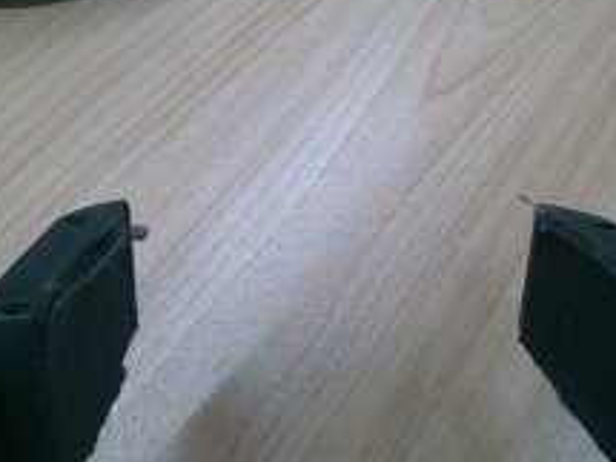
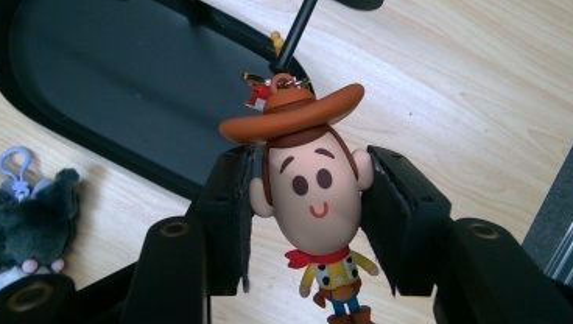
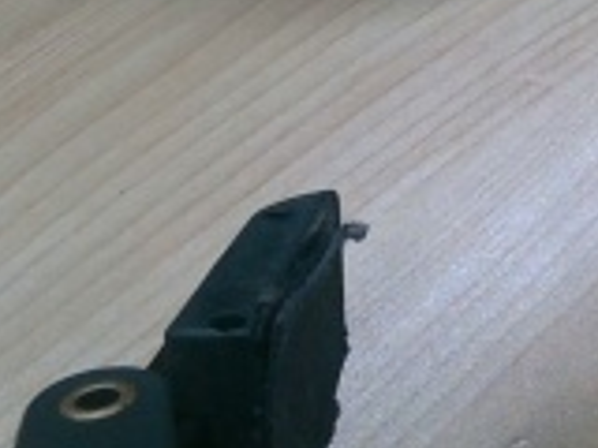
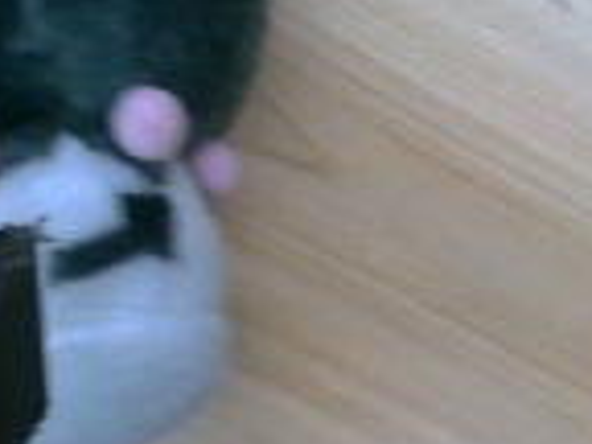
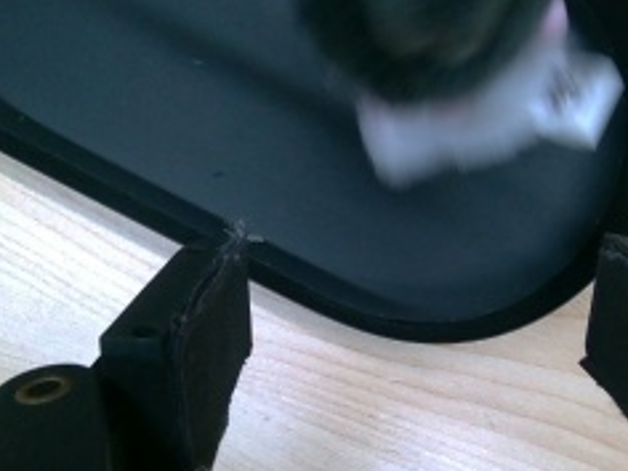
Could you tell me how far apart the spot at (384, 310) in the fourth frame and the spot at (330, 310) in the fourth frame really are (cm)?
1.0 cm
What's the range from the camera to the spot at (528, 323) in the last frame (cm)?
20.6 cm
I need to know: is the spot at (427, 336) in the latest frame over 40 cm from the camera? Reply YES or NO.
NO
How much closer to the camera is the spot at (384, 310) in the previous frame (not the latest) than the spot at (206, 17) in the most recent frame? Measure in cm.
4.8 cm
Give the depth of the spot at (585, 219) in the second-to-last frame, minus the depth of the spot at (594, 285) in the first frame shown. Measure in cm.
9.3 cm
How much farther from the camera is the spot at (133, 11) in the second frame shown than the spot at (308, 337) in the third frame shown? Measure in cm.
21.6 cm
